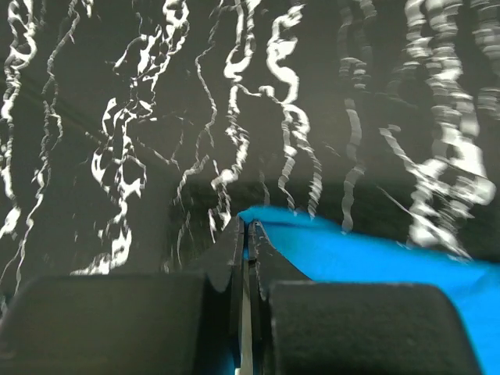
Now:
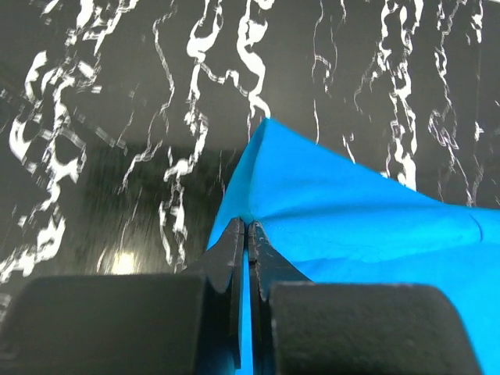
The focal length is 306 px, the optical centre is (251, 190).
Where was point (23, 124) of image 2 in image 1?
[100, 156]
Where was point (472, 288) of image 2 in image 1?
out of view
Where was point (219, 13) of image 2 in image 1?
[251, 39]
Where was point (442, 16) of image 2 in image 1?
out of view
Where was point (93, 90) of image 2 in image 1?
[151, 119]
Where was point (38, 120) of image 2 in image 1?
[111, 151]
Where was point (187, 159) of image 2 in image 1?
[230, 168]
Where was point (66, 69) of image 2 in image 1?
[129, 108]
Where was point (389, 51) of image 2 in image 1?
[430, 37]
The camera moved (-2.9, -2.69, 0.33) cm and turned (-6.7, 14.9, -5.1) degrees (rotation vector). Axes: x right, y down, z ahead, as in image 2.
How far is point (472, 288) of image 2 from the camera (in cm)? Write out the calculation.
Same point in image 1: out of view, so can't triangulate
Depth: about 26.4 cm
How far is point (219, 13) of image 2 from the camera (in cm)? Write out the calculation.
Same point in image 1: (251, 39)
Lens distortion: small
With the camera's turn undone = (251, 39) rotated by (6.7, -14.9, 5.1) degrees = (184, -17)
Disparity in x = 184 - 219 = -35 px
Pixels from centre = 184 - 251 = -67 px
Depth = (focal length * move right - pixels from centre * move ahead) / disparity = (306 * (-2.9) - (-67) * 0.33) / (-35) = (-887.4 - (-22.11)) / (-35) = -865.29 / (-35) = 24.7 cm
